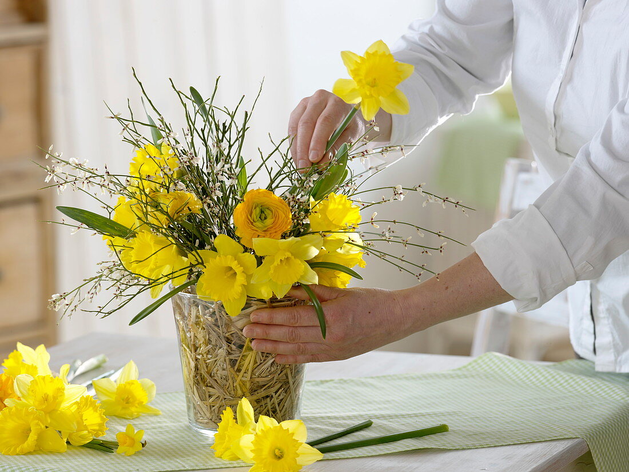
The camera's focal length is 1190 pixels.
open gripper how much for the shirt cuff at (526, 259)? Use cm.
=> 10.6 cm
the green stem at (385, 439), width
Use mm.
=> 7 mm
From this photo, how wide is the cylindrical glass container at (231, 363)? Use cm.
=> 17.4 cm
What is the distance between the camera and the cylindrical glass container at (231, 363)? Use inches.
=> 52.8 in
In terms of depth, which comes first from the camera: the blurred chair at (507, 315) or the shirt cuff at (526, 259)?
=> The shirt cuff
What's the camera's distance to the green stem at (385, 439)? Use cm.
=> 138.2 cm
